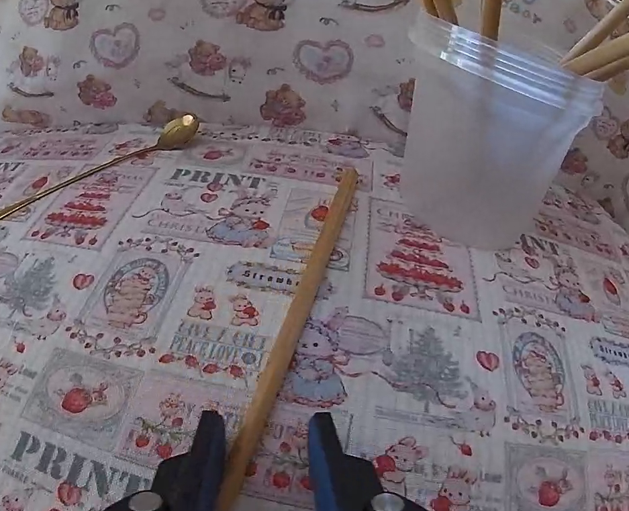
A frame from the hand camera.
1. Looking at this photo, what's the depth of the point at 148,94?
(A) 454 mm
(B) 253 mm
B
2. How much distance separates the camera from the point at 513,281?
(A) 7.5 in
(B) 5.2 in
A
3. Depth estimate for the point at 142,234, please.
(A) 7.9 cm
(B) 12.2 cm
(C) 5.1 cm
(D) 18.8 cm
D
